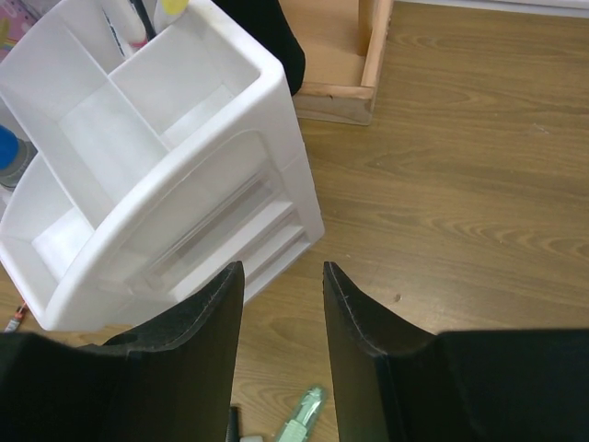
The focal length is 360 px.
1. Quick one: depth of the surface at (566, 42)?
430 millimeters
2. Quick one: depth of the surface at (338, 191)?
416 millimeters
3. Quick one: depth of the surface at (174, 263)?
239 millimeters
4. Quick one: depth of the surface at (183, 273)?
258 millimeters
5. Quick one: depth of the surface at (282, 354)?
374 millimeters
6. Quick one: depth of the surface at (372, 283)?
382 millimeters
